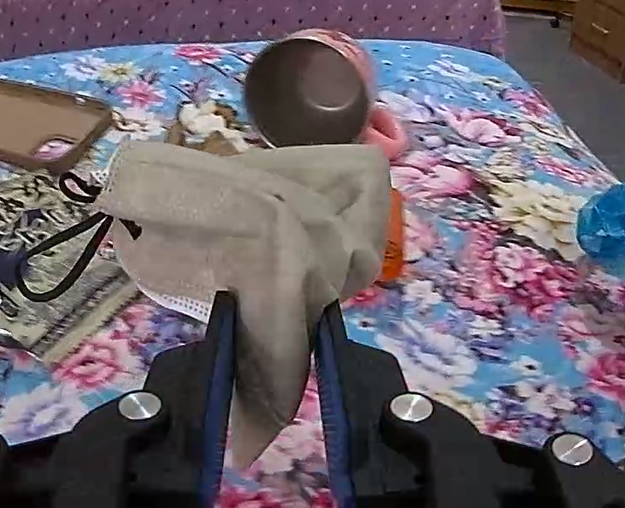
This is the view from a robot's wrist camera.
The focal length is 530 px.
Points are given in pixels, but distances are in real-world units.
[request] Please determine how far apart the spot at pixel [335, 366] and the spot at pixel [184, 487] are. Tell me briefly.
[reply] Estimated: 3.7 cm.
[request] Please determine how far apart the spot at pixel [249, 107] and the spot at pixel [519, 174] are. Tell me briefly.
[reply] Estimated: 17.2 cm.
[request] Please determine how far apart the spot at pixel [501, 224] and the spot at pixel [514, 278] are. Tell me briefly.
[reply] Estimated: 3.9 cm.
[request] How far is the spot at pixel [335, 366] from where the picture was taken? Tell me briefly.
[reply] Around 9.5 cm.
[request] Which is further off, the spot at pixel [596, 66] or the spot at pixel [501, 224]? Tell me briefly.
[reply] The spot at pixel [596, 66], it's more distant.
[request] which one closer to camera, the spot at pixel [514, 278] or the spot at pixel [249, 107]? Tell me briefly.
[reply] The spot at pixel [514, 278], I think.
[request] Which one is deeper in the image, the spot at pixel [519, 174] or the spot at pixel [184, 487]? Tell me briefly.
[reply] The spot at pixel [519, 174] is the farther one.
